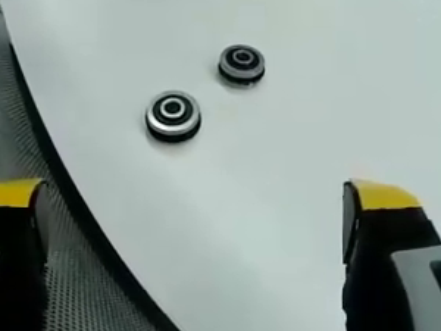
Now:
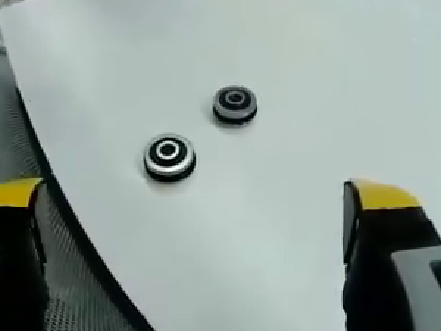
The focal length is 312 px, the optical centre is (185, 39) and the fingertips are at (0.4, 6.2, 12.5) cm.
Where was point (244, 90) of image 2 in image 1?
[252, 50]
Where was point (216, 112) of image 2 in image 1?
[222, 71]
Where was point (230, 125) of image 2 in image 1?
[236, 85]
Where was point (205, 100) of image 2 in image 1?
[210, 59]
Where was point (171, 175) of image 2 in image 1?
[175, 135]
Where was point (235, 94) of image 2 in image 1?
[243, 53]
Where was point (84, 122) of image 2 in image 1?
[82, 79]
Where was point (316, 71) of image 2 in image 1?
[323, 39]
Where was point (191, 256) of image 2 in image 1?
[196, 225]
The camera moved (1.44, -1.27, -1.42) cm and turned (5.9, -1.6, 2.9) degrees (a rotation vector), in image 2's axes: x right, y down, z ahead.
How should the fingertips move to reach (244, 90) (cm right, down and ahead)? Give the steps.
Same point in image 1: (252, 50)
Lens distortion: small
Corrected for the turn = (252, 50) rotated by (-5.9, 1.6, -2.9) degrees = (263, 79)
Shift in x = 263 - 244 = 19 px
Pixels from centre = 263 - 185 = 78 px
Depth = (focal length × move right - pixels from centre × move ahead) / shift = (312 × 1.44 - 78 × (-1.42)) / 19 = (449.28 - (-110.76)) / 19 = 560.04 / 19 = 29.5 cm
Right of the camera ≈ 5.8 cm
Down from the camera ≈ 5.0 cm
Offset = (right, down, depth) - fingertips = (5.8, 5.0, 29.5) - (0.4, 6.2, 12.5) = (5.4, -1.2, 17.0) cm
Between the fingers? no
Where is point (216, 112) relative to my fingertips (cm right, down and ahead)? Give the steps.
Same point in image 1: (222, 71)
Lens distortion: small
Corrected for the turn = (222, 71) rotated by (-5.9, 1.6, -2.9) degrees = (234, 102)
Shift in x = 234 - 216 = 18 px
Pixels from centre = 234 - 185 = 49 px
Depth = (focal length × move right - pixels from centre × move ahead) / shift = (312 × 1.44 - 49 × (-1.42)) / 18 = (449.28 - (-69.58)) / 18 = 518.86 / 18 = 28.8 cm
Right of the camera ≈ 3.0 cm
Down from the camera ≈ 6.9 cm
Offset = (right, down, depth) - fingertips = (3.0, 6.9, 28.8) - (0.4, 6.2, 12.5) = (2.6, 0.7, 16.3) cm
Between the fingers? no
